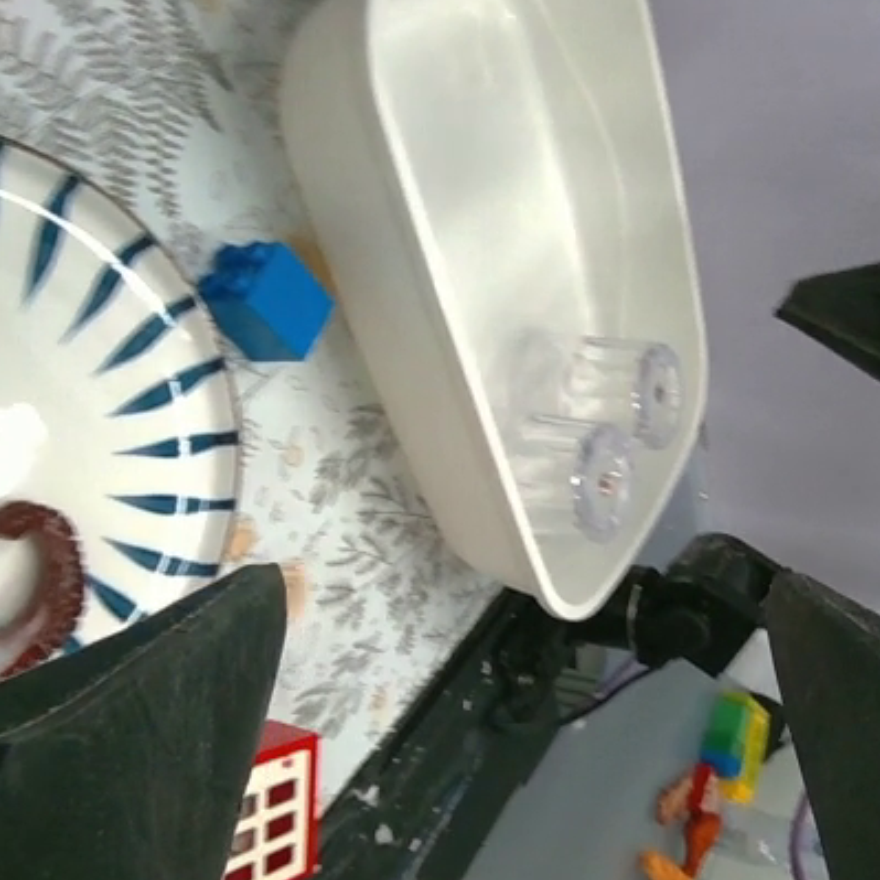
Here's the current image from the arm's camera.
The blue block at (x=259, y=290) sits two hundred thirty-six millimetres from the gripper's fingertips.
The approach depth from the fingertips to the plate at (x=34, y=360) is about one hundred thirty-six millimetres.
